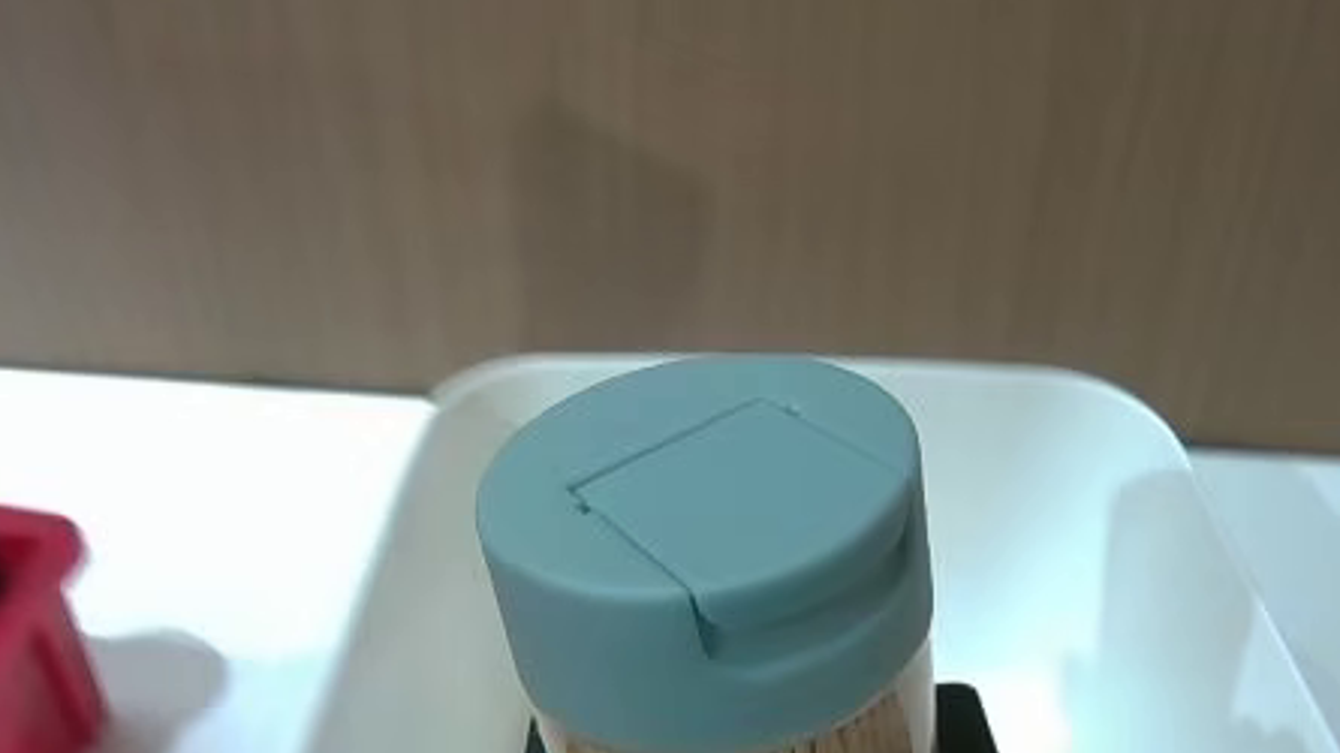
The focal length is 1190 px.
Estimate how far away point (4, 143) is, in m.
0.46
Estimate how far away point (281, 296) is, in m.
0.49
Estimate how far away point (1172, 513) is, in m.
0.30
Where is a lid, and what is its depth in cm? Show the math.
Pixel: (706, 534)
Opposite edges: (493, 578), (924, 535)
Span in the image = sqrt((924 - 493)**2 + (578 - 535)**2) = 433 px
Physical span ~ 4.1 cm
Depth = focal length * physical span / span in the image = 1190 * 4.1 / 433 = 11.3 cm
